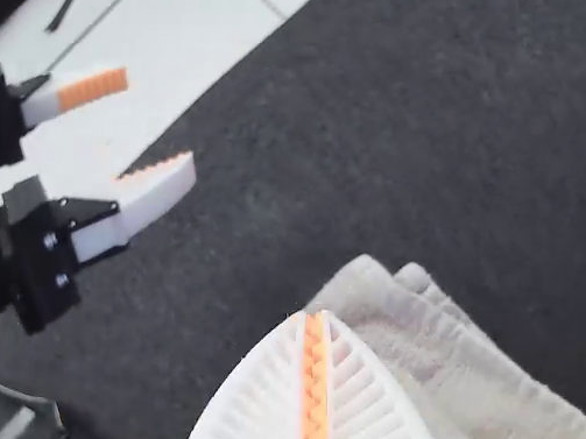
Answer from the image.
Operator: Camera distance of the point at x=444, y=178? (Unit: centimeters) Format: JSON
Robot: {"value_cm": 32.7}
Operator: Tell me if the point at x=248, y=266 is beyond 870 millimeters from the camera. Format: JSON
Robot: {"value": false}
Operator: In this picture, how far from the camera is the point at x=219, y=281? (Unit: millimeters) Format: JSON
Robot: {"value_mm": 367}
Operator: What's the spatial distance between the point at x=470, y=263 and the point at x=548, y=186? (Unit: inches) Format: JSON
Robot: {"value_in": 2.2}
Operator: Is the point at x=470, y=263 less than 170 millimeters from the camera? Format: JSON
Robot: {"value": false}
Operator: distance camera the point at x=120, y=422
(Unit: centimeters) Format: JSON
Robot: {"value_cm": 36.1}
